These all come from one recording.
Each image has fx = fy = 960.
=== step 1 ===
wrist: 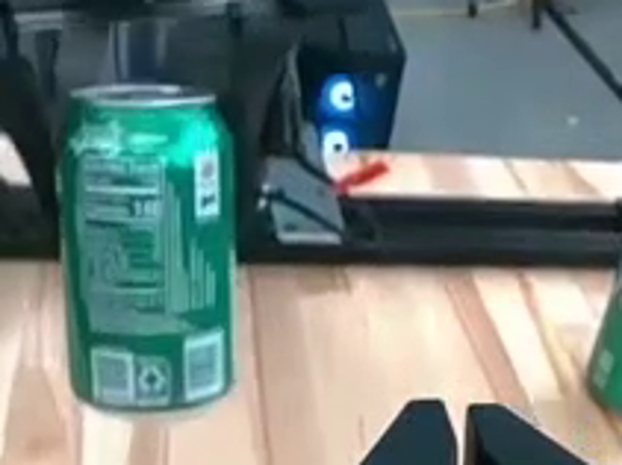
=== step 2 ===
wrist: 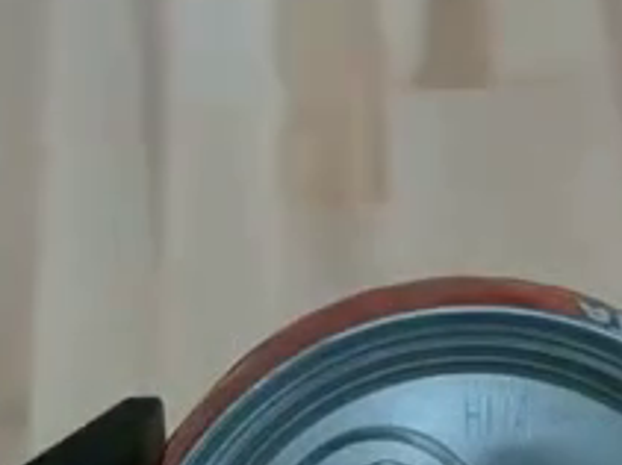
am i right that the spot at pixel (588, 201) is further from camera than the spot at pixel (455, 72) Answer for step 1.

No

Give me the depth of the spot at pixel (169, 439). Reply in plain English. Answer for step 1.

The spot at pixel (169, 439) appears at a camera distance of 0.527 metres.

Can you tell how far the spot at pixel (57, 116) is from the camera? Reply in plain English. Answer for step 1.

The range from the camera to the spot at pixel (57, 116) is 0.353 metres.

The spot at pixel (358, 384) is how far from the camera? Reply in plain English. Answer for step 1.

The camera is separated from the spot at pixel (358, 384) by 0.579 metres.

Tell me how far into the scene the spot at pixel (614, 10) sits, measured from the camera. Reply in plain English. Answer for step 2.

The spot at pixel (614, 10) appears at a camera distance of 0.391 metres.

